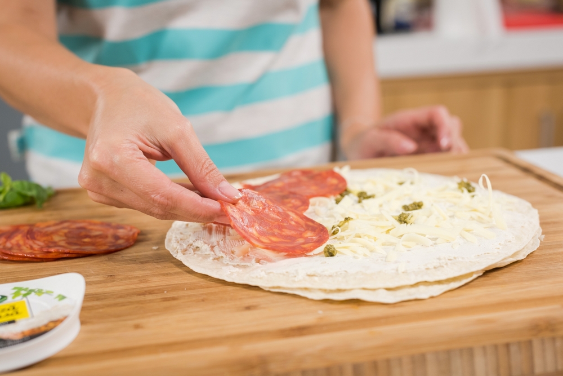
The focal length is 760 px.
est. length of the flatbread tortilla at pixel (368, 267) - 245 millimeters
